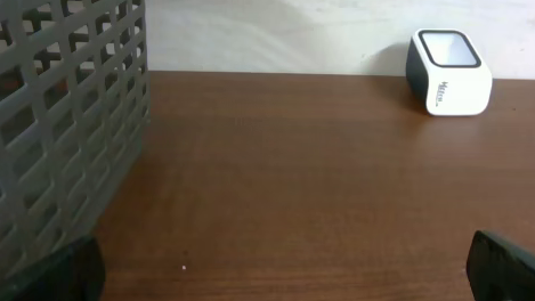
The vertical component of the grey slatted basket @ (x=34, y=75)'s offset from the gripper axis, in the wrist image, is 8 mm up.
For the fingers to line up with the grey slatted basket, the hand should shift 136 mm to the left.
To be level with the grey slatted basket, the gripper must still advance 118 mm.
